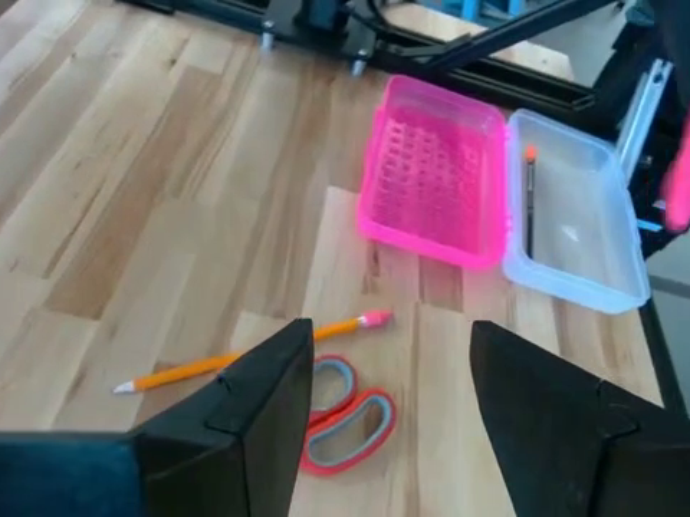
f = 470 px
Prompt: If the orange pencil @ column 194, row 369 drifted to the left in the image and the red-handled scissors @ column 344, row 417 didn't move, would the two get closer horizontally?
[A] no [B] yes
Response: [A] no

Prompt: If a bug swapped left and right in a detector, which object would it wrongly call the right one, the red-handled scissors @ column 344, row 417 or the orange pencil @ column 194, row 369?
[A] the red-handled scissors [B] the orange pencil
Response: [B] the orange pencil

